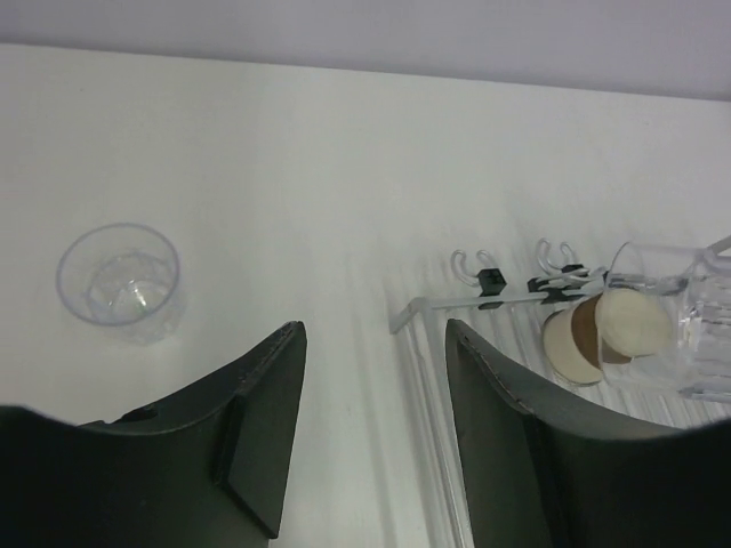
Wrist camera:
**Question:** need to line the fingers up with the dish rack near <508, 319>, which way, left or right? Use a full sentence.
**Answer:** Relative to my fingers, the dish rack near <508, 319> is on my right.

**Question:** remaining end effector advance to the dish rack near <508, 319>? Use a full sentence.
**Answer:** Only counting the approach direction, the dish rack near <508, 319> is forward of the fingertip plane by 0.197 m.

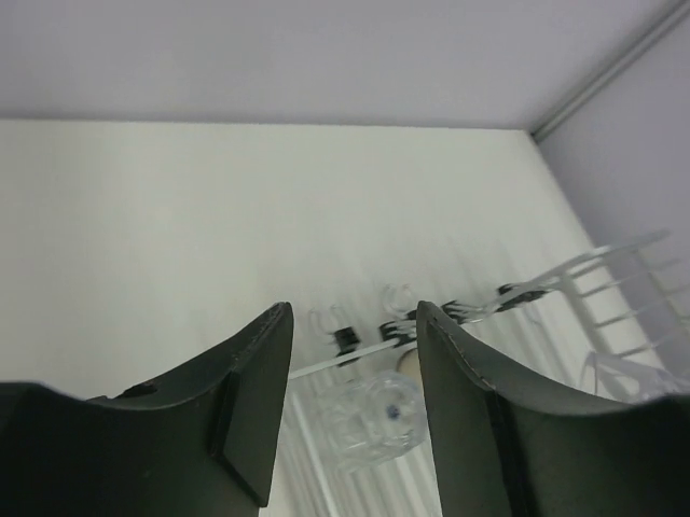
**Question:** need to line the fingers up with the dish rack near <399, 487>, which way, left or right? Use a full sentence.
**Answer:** Relative to my fingers, the dish rack near <399, 487> is on my right.

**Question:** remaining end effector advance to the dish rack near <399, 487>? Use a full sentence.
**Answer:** Only counting the approach direction, the dish rack near <399, 487> is forward of the fingertip plane by 0.020 m.

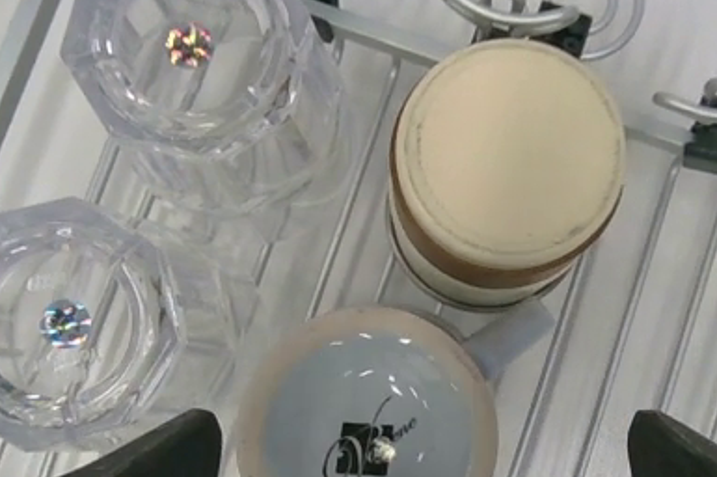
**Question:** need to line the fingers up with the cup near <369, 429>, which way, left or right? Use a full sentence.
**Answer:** Relative to my fingers, the cup near <369, 429> is on my left.

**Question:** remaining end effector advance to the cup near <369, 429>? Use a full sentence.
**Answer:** Only counting the approach direction, the cup near <369, 429> is forward of the fingertip plane by 0.022 m.

